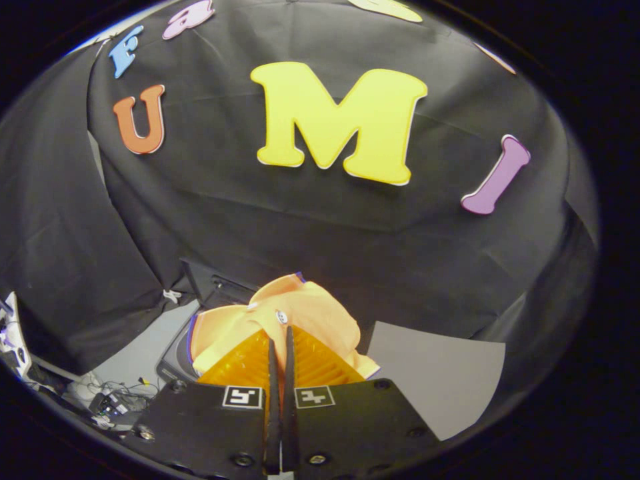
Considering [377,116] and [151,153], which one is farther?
[151,153]

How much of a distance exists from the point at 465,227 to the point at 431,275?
0.21 meters

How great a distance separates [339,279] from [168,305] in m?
1.26

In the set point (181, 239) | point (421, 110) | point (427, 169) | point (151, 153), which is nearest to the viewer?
point (421, 110)

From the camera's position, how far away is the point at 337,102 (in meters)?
0.36

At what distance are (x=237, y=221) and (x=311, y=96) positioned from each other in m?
0.50

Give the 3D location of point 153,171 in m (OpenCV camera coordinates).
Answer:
(-0.630, -0.315, 0.603)

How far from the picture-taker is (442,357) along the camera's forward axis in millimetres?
611

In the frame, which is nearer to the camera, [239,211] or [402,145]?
[402,145]

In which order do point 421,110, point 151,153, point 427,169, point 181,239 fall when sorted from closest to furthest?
1. point 421,110
2. point 427,169
3. point 151,153
4. point 181,239

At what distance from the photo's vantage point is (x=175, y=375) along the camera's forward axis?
32.9cm

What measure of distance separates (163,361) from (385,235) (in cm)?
72.6

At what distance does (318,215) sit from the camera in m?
0.60

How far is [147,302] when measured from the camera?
41.28 inches

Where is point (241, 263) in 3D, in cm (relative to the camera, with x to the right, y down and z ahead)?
(-31.7, 11.2, 83.2)

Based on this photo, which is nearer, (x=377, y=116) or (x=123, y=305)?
(x=377, y=116)

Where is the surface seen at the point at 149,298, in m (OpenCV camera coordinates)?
(-1.130, 0.463, 1.060)

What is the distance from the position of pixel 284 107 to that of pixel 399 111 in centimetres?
24.8

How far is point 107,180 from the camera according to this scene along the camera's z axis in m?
0.58

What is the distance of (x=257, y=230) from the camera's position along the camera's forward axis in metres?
0.68

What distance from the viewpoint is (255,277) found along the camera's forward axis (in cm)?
86.6

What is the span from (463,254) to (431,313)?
13.19 inches

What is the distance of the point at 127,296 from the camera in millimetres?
889
